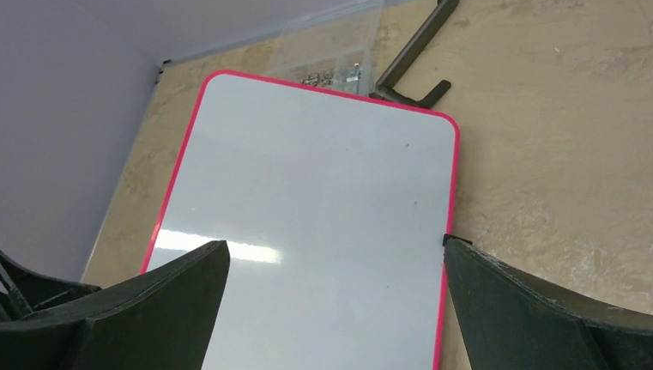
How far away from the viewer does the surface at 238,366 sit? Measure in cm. 34.3cm
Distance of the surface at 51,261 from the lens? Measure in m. 0.763m
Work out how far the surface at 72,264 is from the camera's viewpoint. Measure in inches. 31.3in
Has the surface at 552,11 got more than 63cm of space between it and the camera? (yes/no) No
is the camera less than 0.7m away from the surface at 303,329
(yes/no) Yes
